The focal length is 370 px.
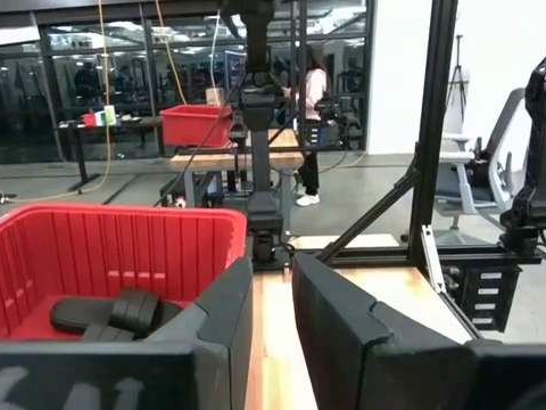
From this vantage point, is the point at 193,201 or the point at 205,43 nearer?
the point at 193,201

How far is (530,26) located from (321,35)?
2.356 meters

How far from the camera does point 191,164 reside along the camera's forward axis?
219.1 cm

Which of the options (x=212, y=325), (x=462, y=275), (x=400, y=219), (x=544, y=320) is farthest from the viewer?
(x=400, y=219)

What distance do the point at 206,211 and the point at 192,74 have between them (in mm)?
4703

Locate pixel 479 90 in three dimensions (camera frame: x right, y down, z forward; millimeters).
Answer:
(2583, -1437, 4839)

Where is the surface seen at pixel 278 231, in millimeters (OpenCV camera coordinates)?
(11, 66, 913)

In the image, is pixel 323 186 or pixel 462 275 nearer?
pixel 462 275

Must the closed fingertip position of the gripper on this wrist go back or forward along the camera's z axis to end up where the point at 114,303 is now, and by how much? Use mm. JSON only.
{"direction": "forward", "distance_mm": 541}

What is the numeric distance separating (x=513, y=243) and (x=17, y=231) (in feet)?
3.613

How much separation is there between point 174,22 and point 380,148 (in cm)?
338.1

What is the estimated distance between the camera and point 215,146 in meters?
2.454

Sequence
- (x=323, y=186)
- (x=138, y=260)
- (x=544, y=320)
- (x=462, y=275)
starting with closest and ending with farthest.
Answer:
(x=138, y=260)
(x=462, y=275)
(x=544, y=320)
(x=323, y=186)

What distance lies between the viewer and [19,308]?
0.648 m

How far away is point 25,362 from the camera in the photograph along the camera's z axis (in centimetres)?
3.4

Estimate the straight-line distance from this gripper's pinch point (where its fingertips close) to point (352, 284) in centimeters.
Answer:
3.2

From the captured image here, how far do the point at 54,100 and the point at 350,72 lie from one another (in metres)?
4.194

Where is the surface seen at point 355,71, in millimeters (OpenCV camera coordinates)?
(1147, -1878, 5291)

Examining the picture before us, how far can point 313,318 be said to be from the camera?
0.083m

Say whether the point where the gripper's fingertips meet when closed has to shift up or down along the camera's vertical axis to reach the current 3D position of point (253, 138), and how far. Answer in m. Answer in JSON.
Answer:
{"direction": "up", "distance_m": 0.170}

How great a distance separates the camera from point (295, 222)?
3.518 metres

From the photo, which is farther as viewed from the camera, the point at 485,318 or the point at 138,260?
the point at 485,318

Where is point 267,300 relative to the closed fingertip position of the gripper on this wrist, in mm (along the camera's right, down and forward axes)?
(-13, 185, 685)

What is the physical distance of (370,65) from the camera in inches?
204.41

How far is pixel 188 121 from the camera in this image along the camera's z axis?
8.064ft

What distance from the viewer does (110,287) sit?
748mm

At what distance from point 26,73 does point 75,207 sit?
5.443 m
